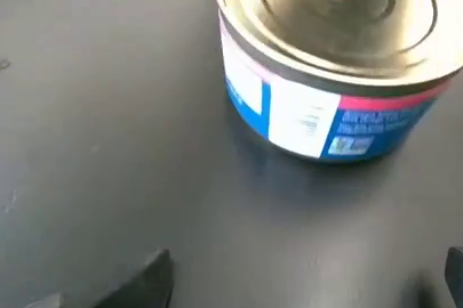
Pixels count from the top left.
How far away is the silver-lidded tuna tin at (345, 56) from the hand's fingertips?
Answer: roughly 0.058 meters
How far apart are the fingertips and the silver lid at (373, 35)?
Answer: roughly 0.066 meters
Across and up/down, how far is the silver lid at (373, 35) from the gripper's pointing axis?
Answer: right: 0.017 meters and up: 0.063 meters
